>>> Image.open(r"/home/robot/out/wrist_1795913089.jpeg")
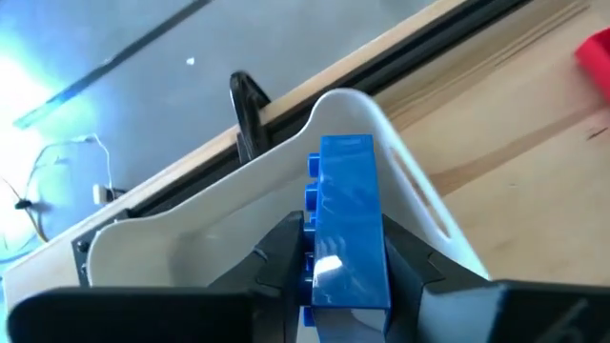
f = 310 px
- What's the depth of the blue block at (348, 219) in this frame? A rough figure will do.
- 87 millimetres
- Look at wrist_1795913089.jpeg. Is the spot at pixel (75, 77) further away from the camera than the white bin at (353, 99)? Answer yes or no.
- yes
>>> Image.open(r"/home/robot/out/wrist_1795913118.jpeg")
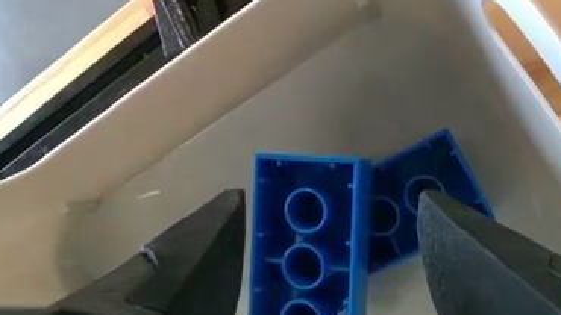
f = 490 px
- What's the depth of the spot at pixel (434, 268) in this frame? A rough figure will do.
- 97 millimetres
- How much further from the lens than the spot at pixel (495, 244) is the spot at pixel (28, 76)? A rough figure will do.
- 1337 millimetres
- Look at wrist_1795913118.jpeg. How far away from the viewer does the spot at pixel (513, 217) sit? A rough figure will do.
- 167 millimetres
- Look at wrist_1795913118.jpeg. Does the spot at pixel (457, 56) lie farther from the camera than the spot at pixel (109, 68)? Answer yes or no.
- no
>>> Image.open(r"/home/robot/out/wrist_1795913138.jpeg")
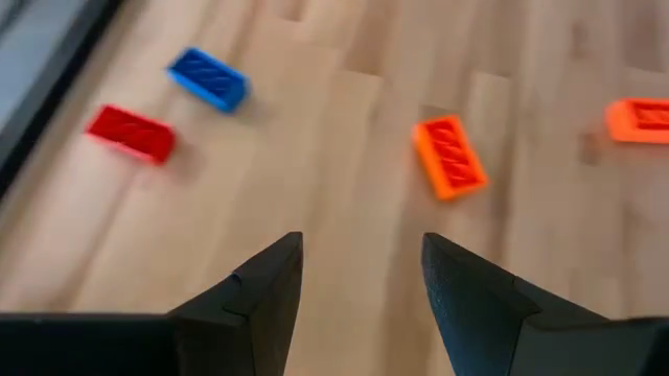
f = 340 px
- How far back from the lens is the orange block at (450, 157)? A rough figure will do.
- 271 millimetres
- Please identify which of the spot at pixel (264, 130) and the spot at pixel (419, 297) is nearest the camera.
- the spot at pixel (419, 297)
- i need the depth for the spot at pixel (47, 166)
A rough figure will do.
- 287 millimetres
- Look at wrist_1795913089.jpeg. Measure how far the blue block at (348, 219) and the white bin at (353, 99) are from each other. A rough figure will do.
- 104 millimetres
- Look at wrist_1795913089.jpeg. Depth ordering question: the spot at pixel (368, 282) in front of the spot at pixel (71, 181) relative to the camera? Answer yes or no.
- yes
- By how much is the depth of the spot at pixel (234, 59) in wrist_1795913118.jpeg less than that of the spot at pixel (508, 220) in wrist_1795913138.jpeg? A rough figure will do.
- 107 millimetres
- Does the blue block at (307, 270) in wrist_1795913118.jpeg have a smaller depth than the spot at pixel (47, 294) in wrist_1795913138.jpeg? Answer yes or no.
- yes
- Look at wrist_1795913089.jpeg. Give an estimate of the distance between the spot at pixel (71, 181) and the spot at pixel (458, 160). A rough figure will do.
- 1830 millimetres
